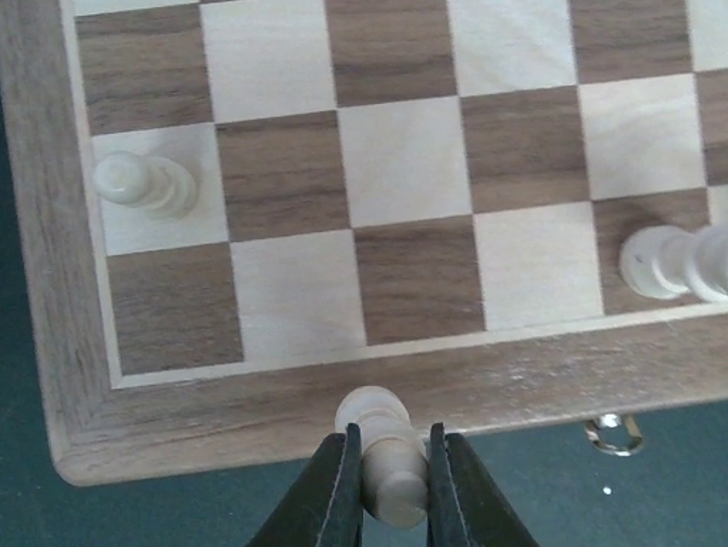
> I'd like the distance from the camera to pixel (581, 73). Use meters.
I'd say 0.138 meters.
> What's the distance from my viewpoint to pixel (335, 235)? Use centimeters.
About 14.0 centimeters from the camera.
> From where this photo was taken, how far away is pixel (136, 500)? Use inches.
Pixel (136, 500) sits about 6.6 inches away.
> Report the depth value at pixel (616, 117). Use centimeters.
Maybe 13.8 centimeters.
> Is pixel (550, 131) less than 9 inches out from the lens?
Yes
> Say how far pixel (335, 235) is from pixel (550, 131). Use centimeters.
They're about 6.0 centimeters apart.
